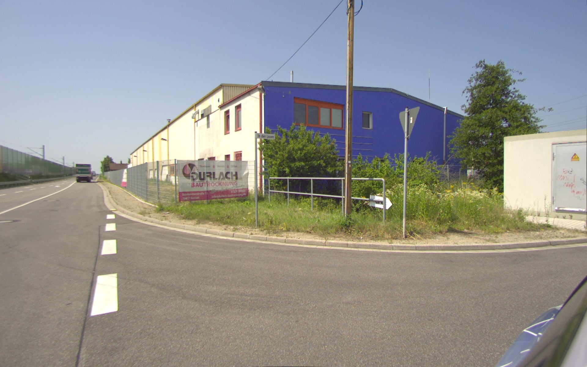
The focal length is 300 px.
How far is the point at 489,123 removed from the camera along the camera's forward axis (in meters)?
22.3

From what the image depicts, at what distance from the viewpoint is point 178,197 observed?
1319cm

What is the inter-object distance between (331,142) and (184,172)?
769 cm

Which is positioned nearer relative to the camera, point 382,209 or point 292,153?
point 382,209

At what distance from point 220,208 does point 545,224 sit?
1016 cm

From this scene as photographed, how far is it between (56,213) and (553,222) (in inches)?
728

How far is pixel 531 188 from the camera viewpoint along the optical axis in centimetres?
1109

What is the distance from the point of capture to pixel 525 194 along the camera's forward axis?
11227 mm

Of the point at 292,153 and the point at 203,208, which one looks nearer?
the point at 203,208

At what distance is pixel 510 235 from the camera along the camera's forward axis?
296 inches

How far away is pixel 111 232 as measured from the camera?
27.3 ft

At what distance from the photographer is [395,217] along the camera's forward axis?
8.96 meters

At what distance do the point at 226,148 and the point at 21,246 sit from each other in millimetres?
16538

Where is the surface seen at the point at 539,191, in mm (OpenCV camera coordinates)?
(8963, 413, 10895)

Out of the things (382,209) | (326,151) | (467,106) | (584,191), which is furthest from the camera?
(467,106)

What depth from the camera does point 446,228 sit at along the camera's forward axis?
827cm

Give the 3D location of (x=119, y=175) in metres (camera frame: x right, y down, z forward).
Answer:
(-21.22, -0.58, 37.86)

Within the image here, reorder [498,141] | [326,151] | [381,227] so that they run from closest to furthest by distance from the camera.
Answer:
[381,227], [326,151], [498,141]

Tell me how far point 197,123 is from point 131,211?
17.7 meters

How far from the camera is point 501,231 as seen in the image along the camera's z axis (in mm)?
8051

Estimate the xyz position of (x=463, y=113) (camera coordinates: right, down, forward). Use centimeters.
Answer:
(1594, -591, 2789)

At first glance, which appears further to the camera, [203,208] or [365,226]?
[203,208]

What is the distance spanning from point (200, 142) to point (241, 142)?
981cm
